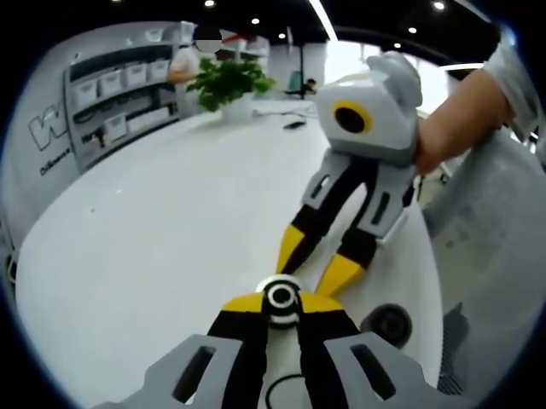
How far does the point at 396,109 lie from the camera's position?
86 mm

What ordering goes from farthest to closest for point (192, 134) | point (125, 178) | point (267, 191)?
1. point (192, 134)
2. point (125, 178)
3. point (267, 191)

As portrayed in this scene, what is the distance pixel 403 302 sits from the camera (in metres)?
0.121

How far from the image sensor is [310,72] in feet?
11.219

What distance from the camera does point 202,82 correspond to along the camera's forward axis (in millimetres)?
531

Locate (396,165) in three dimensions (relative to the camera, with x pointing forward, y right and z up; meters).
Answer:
(0.118, 0.092, 0.034)

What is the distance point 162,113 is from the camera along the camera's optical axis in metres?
1.876

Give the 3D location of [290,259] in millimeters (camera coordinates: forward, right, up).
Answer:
(147, 10, -42)

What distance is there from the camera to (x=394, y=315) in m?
0.098

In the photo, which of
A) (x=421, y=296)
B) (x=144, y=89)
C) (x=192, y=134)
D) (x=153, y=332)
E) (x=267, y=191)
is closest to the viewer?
(x=153, y=332)

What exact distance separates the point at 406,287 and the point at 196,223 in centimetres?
24.7

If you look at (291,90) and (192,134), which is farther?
(291,90)

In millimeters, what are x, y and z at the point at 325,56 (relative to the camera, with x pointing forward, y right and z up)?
(3122, 1128, 3688)

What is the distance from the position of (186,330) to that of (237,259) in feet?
0.281

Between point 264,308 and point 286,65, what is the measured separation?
4.683 meters

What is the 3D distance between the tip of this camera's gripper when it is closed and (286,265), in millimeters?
34

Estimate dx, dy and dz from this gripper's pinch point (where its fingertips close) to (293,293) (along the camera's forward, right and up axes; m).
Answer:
(0.008, 0.007, -0.004)

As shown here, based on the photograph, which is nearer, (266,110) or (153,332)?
(153,332)

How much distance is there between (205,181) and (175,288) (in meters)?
0.200

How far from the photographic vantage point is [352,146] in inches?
5.26

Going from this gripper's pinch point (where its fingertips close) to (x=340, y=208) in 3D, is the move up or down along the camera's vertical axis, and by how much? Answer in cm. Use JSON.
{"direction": "up", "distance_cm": 5.9}

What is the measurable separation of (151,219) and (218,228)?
116 millimetres

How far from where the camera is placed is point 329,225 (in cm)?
16.0

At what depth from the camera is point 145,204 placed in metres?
0.246

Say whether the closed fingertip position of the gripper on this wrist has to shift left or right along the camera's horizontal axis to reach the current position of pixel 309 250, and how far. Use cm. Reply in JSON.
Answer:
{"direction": "right", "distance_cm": 2.4}

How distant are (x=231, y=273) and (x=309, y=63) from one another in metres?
4.813

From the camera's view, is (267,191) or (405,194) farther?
(267,191)
